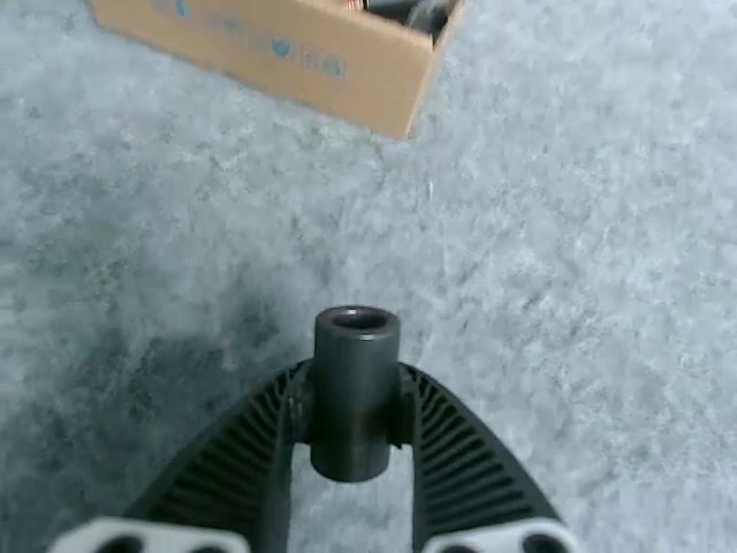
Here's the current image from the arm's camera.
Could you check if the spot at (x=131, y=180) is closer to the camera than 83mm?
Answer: No.
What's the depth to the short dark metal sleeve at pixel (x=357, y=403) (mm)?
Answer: 109mm.
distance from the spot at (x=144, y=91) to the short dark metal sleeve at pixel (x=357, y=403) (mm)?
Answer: 184mm.
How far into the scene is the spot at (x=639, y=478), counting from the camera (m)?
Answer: 0.176m.
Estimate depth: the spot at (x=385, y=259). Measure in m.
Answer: 0.202m.
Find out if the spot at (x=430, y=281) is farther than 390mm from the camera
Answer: No.
